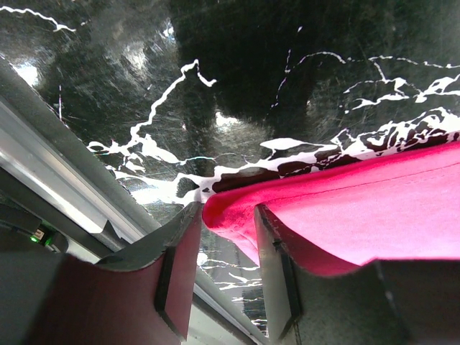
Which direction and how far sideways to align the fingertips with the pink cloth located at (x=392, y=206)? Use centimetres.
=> Right 8.2 cm.
